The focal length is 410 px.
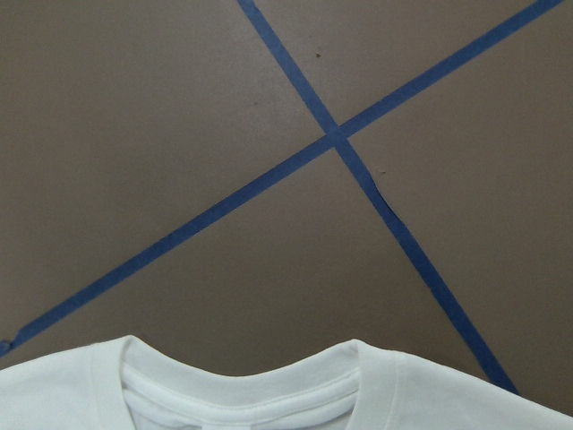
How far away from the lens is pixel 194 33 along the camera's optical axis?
30.6cm

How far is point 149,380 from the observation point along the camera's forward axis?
0.856ft

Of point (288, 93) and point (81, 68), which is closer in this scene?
point (288, 93)

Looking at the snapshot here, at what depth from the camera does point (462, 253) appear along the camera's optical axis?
0.826 feet

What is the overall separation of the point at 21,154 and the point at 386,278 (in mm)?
278

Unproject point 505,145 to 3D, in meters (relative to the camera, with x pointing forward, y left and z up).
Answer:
(0.260, -0.137, 0.043)

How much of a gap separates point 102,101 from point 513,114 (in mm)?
285

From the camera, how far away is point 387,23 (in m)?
0.285

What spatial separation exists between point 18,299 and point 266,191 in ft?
0.620

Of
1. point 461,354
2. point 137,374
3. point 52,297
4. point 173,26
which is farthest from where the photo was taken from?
point 173,26

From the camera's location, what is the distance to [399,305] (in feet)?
0.827

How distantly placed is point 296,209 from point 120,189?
0.126 metres

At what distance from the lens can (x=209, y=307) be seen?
26.8 cm

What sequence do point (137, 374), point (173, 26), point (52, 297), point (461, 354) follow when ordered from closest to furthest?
point (461, 354) → point (137, 374) → point (52, 297) → point (173, 26)

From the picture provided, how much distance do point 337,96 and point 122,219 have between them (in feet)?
0.561

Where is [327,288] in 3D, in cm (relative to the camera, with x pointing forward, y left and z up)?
(26.0, -2.5, -4.7)

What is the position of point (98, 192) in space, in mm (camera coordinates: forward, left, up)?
(294, 134, 15)

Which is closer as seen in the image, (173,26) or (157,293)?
(157,293)

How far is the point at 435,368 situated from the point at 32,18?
391 millimetres

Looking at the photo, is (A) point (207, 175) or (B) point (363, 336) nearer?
(B) point (363, 336)

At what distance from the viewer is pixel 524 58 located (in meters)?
0.268

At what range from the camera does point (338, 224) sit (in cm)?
26.6

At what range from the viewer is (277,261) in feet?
0.877
